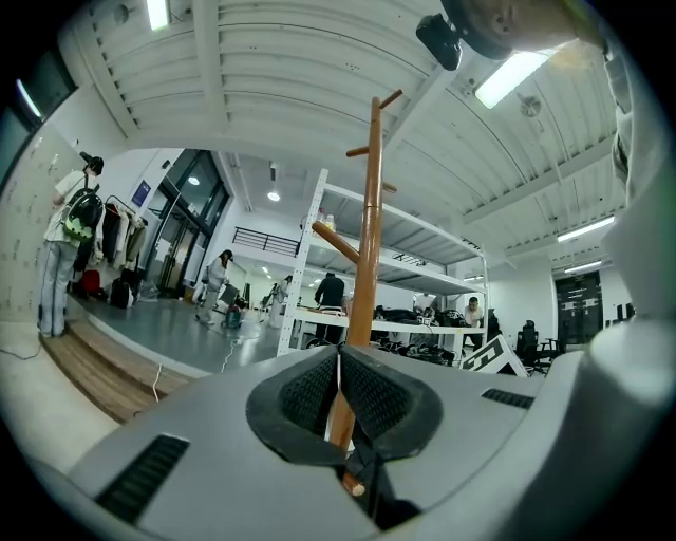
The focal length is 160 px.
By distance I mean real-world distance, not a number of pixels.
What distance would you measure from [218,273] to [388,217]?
9.998 ft

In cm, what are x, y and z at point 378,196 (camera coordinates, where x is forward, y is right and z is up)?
(25.2, 6.8, 12.6)

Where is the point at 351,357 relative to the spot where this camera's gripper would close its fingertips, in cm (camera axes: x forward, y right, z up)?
(-1.6, 0.0, -0.2)

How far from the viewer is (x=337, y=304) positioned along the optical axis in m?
2.31

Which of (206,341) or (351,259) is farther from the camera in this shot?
(206,341)

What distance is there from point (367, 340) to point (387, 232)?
1422 millimetres

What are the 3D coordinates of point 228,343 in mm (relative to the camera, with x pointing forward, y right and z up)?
(1886, -1551, -1044)

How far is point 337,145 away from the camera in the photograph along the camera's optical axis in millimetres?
1604

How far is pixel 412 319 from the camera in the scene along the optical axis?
1.20 meters

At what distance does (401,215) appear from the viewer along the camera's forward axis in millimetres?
1143

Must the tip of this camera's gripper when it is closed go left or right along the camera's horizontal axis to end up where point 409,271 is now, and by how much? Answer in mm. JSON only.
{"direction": "right", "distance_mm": 502}

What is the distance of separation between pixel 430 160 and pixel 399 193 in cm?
65.9

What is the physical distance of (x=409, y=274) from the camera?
1195 mm

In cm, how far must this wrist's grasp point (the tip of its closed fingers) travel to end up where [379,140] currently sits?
39.9

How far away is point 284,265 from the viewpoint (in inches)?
244.08

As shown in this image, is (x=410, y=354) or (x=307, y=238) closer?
(x=307, y=238)

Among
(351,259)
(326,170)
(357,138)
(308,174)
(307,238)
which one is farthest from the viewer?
(308,174)

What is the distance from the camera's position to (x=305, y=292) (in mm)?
6236

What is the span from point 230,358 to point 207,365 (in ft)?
1.12

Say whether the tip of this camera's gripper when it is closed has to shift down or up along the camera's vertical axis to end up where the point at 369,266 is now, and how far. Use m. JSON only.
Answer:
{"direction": "up", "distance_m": 0.058}

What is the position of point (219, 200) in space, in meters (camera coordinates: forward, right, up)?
(4.489, -4.090, 2.409)

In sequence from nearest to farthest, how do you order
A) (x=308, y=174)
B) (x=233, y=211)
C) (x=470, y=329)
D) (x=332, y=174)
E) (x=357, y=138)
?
(x=470, y=329)
(x=357, y=138)
(x=332, y=174)
(x=308, y=174)
(x=233, y=211)

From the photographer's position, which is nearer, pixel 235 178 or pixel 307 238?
pixel 307 238

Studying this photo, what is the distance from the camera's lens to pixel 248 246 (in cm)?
589.2

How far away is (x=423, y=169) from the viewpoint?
5.615ft

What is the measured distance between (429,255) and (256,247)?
20.029ft

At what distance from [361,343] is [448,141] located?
2163 millimetres
